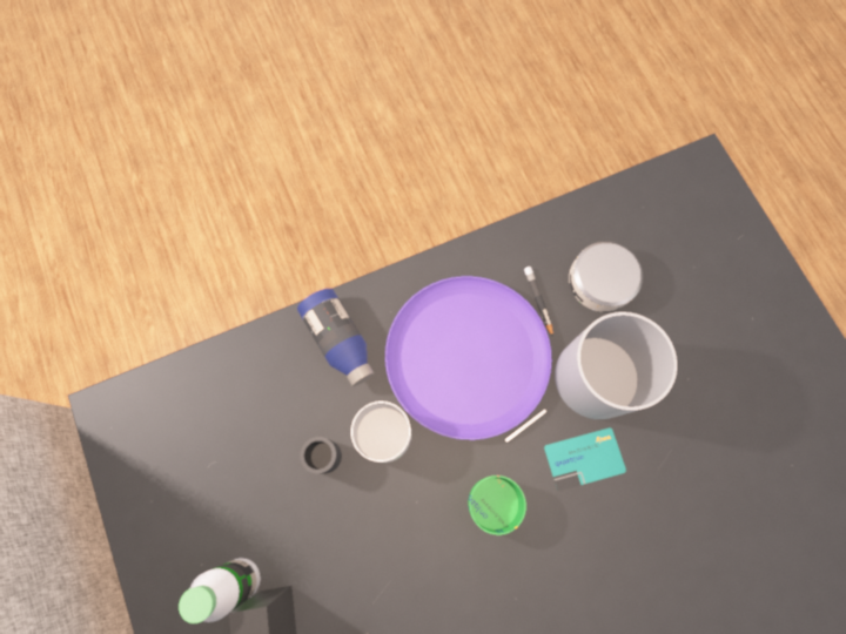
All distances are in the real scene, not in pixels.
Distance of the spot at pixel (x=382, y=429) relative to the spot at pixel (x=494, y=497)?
153 mm
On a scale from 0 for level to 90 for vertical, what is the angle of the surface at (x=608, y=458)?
0 degrees
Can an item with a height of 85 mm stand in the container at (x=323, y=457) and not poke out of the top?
no
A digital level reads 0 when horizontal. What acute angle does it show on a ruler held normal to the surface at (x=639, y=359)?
1 degree
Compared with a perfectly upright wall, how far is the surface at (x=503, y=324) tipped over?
90 degrees
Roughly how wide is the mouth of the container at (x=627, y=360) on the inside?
99 mm
